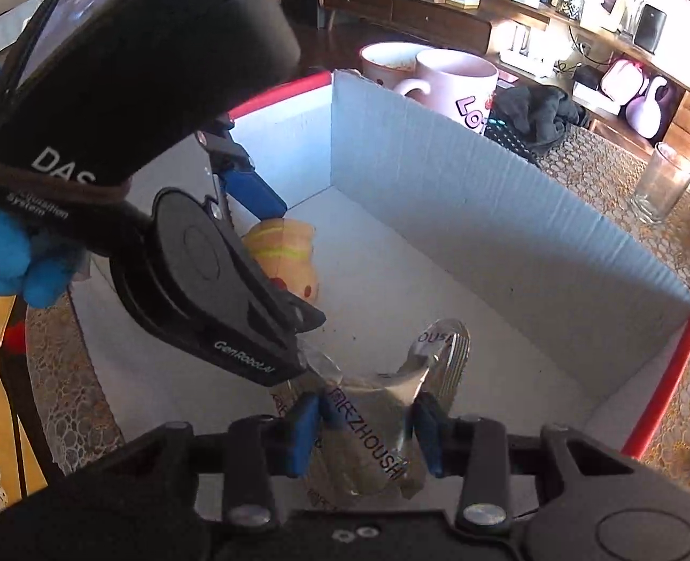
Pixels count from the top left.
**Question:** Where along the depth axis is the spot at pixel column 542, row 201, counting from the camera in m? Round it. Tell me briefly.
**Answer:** Roughly 0.20 m.

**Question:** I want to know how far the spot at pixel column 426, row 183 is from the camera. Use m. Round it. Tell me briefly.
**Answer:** Somewhere near 0.26 m.

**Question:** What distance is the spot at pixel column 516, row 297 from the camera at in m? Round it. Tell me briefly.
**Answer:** 0.24 m from the camera.

